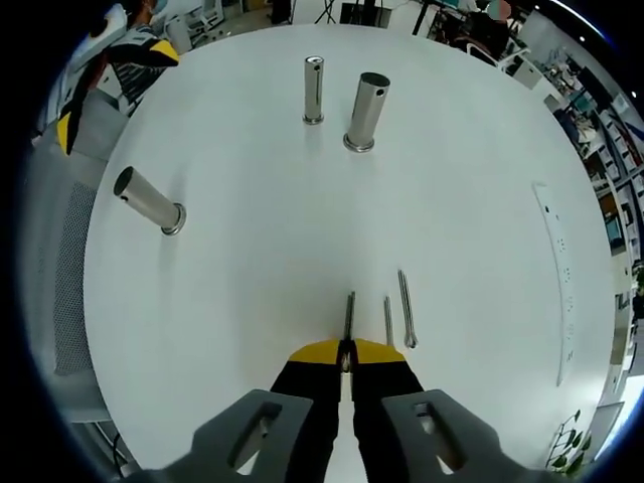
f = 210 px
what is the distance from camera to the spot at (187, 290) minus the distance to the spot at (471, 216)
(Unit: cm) -3.5
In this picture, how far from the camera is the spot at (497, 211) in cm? 16.0
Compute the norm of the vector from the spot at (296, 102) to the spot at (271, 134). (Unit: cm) 5.1
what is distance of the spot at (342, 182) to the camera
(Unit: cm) 15.1
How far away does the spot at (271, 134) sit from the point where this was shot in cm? 15.9
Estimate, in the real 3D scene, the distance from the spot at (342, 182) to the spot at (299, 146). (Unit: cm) 4.9
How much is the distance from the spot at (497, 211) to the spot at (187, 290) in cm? 27.0
